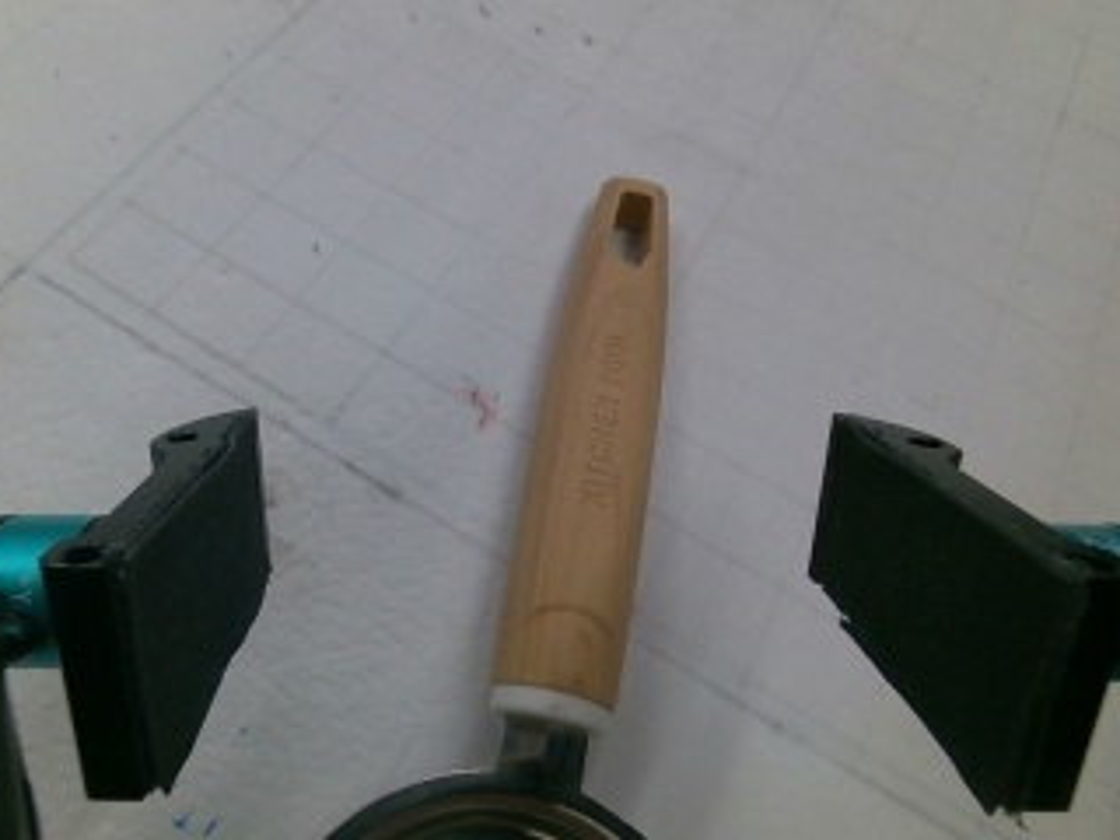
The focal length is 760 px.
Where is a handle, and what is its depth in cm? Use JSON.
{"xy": [575, 554], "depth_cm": 13.0}
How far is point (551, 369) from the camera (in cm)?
15.6
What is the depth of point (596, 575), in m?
0.129
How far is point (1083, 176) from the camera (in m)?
0.211
